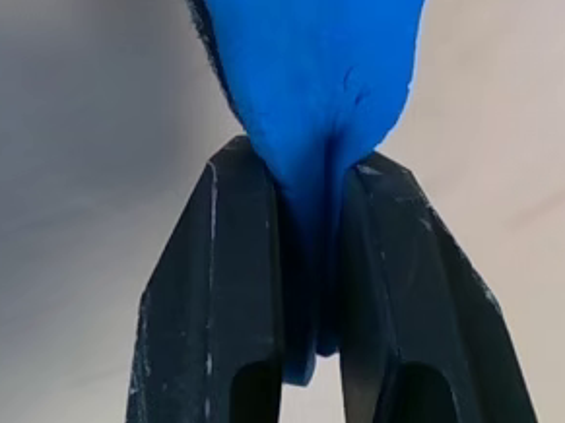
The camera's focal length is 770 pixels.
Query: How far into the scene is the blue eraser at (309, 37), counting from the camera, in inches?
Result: 4.0 inches
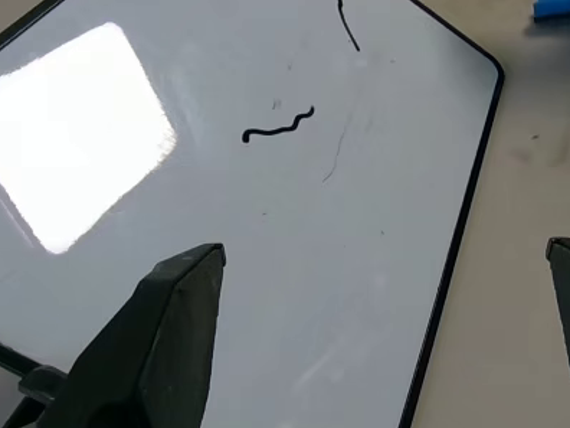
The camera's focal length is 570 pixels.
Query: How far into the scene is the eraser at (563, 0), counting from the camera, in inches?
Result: 15.7 inches
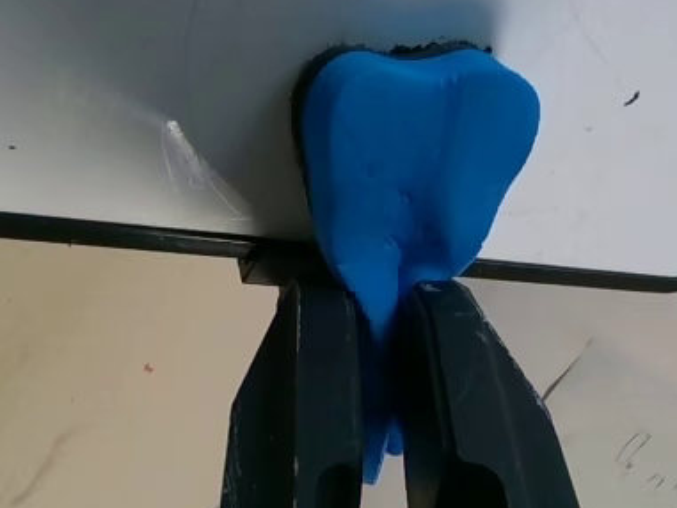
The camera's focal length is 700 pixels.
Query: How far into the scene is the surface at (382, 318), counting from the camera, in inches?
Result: 4.4 inches
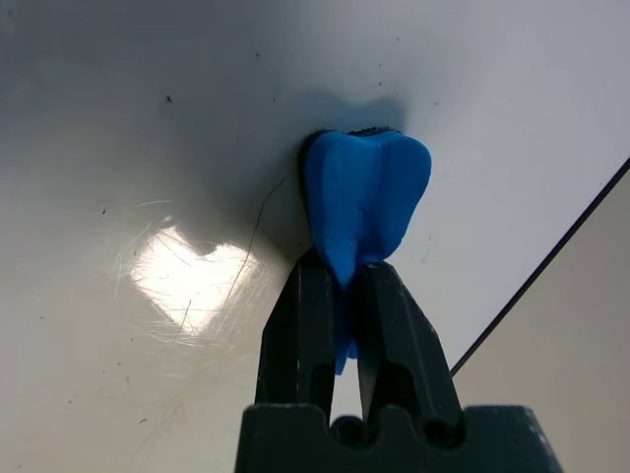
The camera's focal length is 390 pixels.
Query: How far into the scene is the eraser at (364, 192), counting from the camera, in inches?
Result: 4.1 inches
